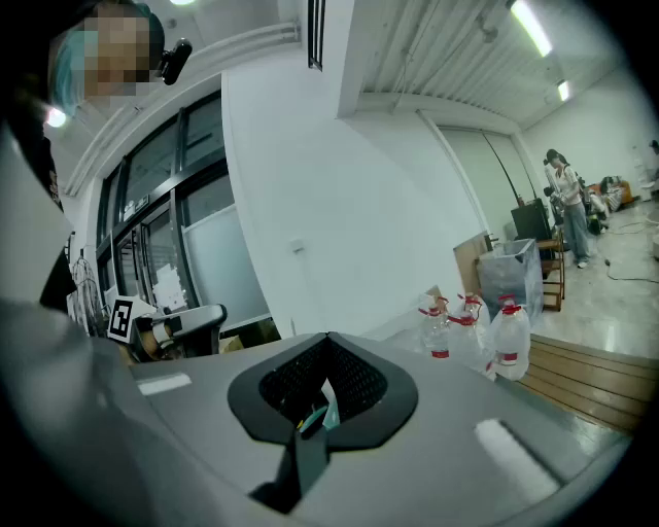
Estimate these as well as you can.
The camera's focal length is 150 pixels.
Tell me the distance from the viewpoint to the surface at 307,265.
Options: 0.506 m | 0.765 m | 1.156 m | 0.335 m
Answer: 1.156 m
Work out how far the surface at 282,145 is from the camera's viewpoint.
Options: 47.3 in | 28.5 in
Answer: 47.3 in
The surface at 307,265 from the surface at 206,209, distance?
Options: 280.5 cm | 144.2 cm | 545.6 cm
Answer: 144.2 cm
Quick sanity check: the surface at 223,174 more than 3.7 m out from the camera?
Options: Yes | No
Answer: No
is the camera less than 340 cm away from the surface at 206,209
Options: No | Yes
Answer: Yes
